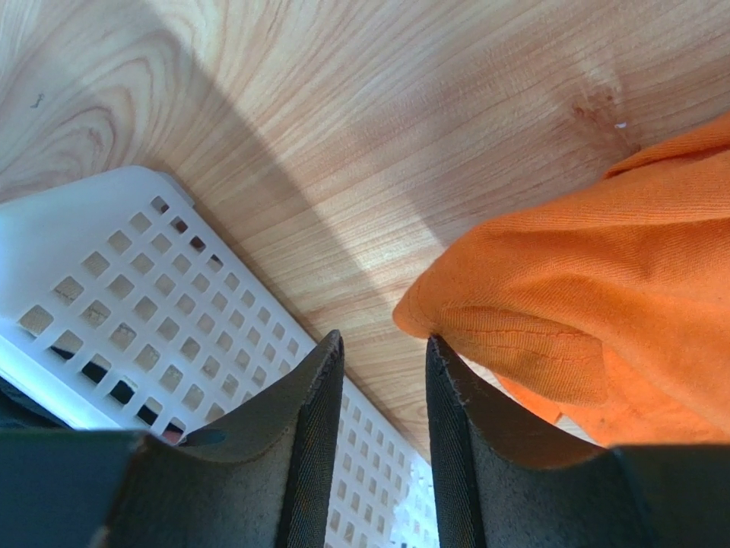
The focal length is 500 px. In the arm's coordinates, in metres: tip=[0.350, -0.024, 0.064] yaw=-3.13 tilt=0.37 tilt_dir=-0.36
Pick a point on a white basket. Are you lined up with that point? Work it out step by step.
White basket: at (87, 271)
Going straight down, the gripper lands at: (434, 238)
Offset right in the image ≈ -0.095 m
Offset up in the image ≈ 0.011 m (measured in the arm's xy plane; from this camera angle, the point appears below the landing spot)
Image right, in the arm's axes = (cos(yaw), sin(yaw)) = (cos(-3.13), sin(-3.13)) = (-1.000, -0.012)
Image up, in the arm's axes = (-sin(yaw), cos(yaw)) = (0.012, -1.000)
Move = offset right * image right + offset up * image up = -0.095 * (-1.000, -0.012) + 0.011 * (0.012, -1.000) = (0.095, -0.010) m
Goal = tip + move = (0.350, -0.024) + (0.095, -0.010) = (0.445, -0.034) m
Distance to move = sqrt(0.095^2 + (-0.010)^2) = 0.096 m
Lined up (within 0.02 m)? 0.096 >= 0.02, so no
